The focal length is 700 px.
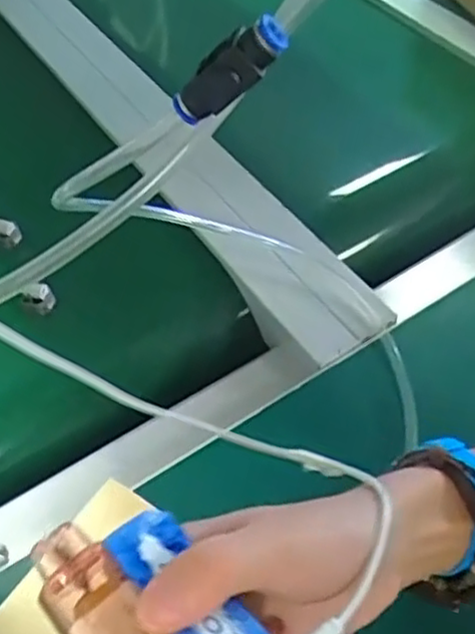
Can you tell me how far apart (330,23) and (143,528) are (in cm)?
67.2

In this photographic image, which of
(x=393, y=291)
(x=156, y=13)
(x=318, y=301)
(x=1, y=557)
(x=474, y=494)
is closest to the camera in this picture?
(x=474, y=494)

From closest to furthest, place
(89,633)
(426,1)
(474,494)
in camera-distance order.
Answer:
(89,633) < (474,494) < (426,1)

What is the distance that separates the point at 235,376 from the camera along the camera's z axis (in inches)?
22.58

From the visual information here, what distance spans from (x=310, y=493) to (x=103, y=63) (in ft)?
1.770

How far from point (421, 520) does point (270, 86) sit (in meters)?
0.771

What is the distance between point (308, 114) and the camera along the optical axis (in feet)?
3.143

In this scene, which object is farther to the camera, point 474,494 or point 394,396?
point 394,396

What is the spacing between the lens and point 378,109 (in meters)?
0.851

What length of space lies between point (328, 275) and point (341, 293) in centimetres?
1.9

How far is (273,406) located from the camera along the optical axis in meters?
0.511

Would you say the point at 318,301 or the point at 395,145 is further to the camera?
the point at 395,145

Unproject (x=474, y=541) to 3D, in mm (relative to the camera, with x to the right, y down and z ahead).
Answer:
(103, 97, 308)

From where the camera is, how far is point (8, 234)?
2.099ft

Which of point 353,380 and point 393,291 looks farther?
point 393,291

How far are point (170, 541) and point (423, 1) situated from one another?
76.0 cm

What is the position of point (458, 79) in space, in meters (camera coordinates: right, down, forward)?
(0.239, -0.256, 0.759)

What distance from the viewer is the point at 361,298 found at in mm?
563

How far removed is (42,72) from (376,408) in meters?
0.595

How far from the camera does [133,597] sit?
0.728 ft

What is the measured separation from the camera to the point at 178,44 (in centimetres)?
127.3

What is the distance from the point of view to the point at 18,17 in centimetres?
87.8

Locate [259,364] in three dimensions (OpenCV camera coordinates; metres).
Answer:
(0.018, 0.039, 0.578)
